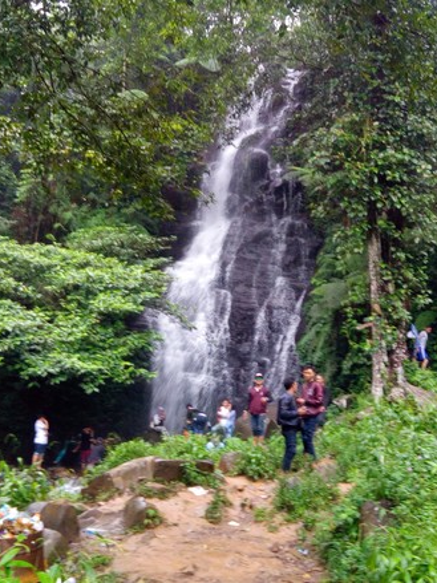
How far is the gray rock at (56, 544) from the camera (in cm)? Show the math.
Opposite edges: (49, 528), (49, 564)
Real size ~ 34.7 cm
Size in the image = 564 - 528 = 36 px
Focal length ~ 650 px
Depth = focal length * real size / size in the image = 650 * 34.7 / 36 = 626.5 cm
